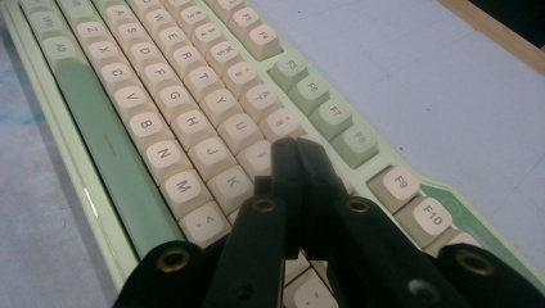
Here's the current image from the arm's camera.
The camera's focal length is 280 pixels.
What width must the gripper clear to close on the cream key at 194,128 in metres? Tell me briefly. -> Looks like 0.016 m.
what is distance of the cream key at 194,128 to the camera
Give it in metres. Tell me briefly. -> About 0.135 m.
